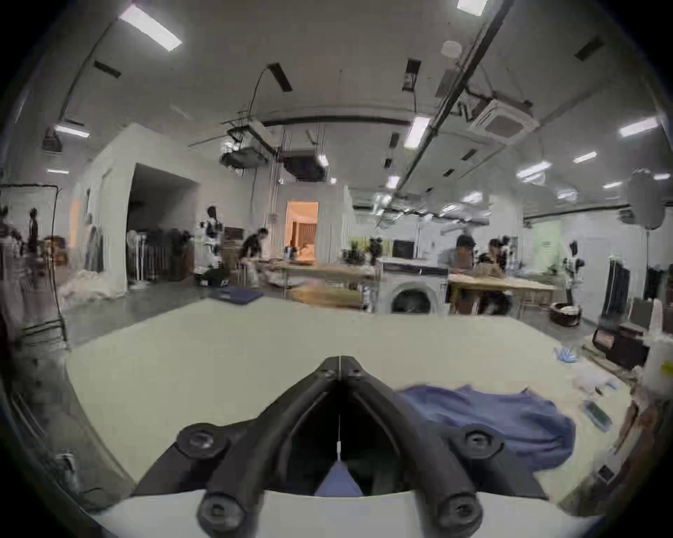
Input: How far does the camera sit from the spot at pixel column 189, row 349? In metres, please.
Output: 0.49
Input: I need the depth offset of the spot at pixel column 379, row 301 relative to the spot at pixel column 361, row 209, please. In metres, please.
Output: -6.71
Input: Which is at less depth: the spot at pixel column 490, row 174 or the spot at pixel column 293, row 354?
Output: spot at pixel column 293, row 354
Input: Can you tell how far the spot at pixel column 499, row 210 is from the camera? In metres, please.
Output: 5.03
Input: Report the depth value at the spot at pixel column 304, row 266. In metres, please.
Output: 1.75
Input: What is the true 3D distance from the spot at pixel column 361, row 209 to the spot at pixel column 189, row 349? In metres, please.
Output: 8.45
